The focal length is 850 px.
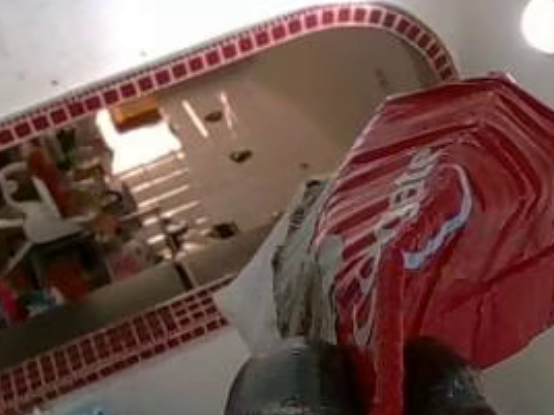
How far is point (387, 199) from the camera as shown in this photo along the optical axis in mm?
117

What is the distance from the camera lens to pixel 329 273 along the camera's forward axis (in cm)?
11.3

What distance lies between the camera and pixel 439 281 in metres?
0.109

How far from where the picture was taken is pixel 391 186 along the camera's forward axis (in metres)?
0.120

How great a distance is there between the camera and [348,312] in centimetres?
10.0

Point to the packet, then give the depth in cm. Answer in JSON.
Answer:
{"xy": [455, 209], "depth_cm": 11.2}

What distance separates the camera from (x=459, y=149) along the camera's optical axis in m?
0.124

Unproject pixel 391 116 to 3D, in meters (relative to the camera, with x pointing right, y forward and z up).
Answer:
(0.020, 0.147, 0.015)

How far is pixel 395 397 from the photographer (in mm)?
76

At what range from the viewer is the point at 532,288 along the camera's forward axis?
0.129 metres
